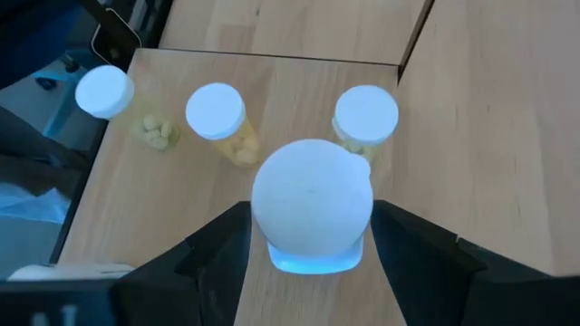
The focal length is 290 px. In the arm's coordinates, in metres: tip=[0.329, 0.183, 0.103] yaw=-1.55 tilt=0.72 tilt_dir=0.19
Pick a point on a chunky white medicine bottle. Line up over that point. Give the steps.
Chunky white medicine bottle: at (313, 204)
Going straight down, the gripper lands at: (317, 209)
Offset right in the picture ≈ 0.000 m
Offset up in the picture ≈ -0.002 m
Picture right, in the arm's axes = (cos(yaw), sin(yaw)) = (cos(-1.55), sin(-1.55)) = (0.021, -1.000)
Picture up, in the arm's axes = (-sin(yaw), cos(yaw)) = (1.000, 0.021)
Move = offset right * picture right + offset up * picture up = 0.000 * (0.021, -1.000) + (-0.002) * (1.000, 0.021) = (-0.002, 0.000) m
Target = tip + move = (0.329, 0.183) + (-0.002, 0.000) = (0.327, 0.183) m
Distance to move = sqrt((-0.002)^2 + 0.000^2) = 0.002 m
Already lined up (within 0.02 m)? 0.002 < 0.02, so yes
